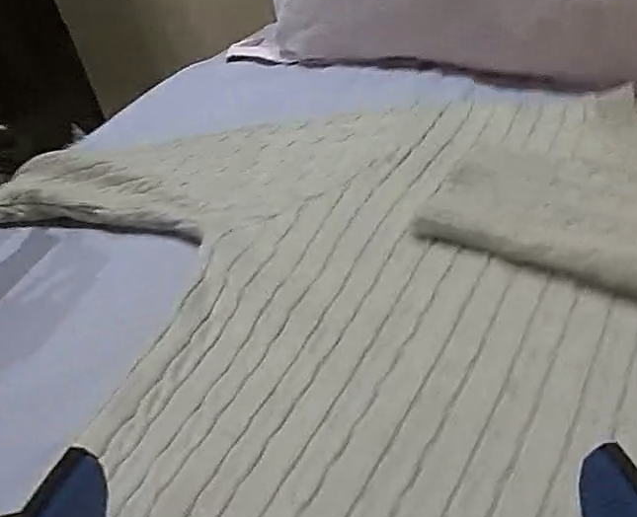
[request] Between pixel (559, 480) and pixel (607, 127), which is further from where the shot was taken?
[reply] pixel (607, 127)
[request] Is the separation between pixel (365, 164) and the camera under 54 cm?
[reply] yes
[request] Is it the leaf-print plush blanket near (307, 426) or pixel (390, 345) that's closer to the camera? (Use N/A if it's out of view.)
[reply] N/A
